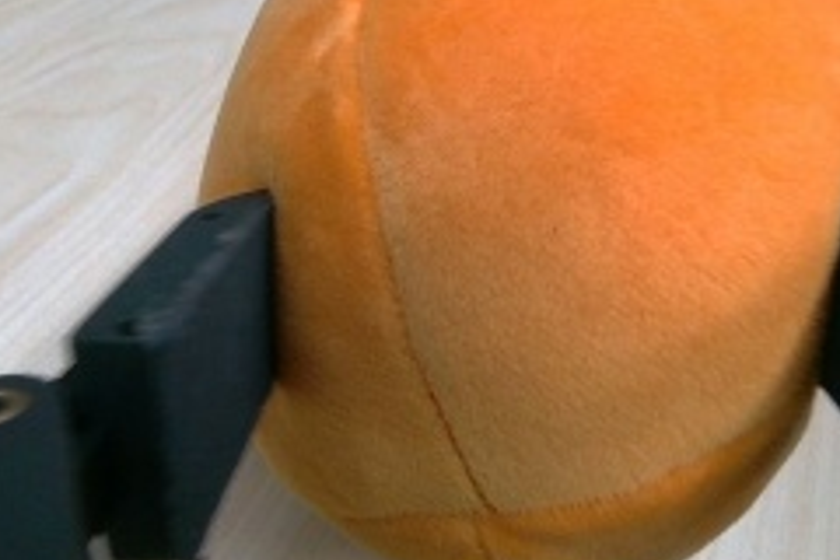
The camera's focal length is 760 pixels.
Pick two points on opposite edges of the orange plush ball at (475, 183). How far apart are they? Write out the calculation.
True size ~ 7.6 cm
Edges: (243, 63), (814, 360)
Size in pixels = sqrt((814 - 243)**2 + (360 - 63)**2) = 644 px
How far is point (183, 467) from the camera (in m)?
0.067
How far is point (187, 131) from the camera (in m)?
0.206
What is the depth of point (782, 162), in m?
0.081
